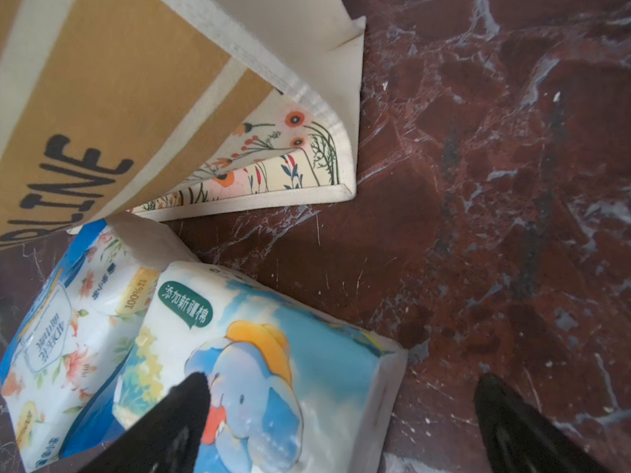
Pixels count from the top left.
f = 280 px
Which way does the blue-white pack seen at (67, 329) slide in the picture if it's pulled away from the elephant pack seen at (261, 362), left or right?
Left
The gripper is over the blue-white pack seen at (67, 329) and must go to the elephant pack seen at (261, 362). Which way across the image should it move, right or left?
Right
